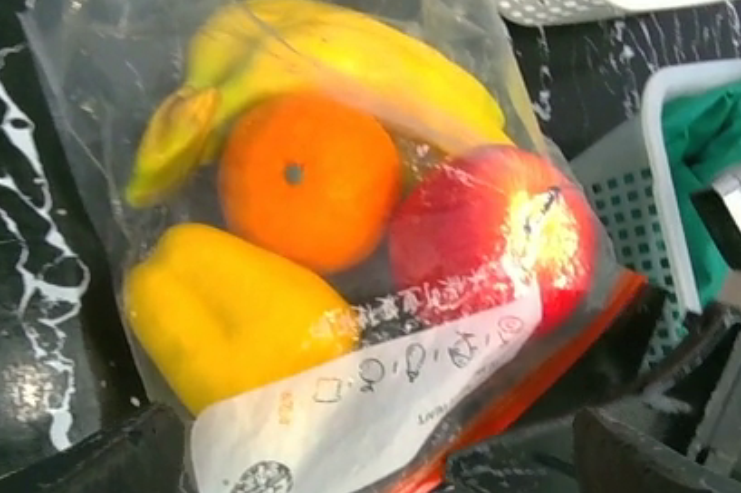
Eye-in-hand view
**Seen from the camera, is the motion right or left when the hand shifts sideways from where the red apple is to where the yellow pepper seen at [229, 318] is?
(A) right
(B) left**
B

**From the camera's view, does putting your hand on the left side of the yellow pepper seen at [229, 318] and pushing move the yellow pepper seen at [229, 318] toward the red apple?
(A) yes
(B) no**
A

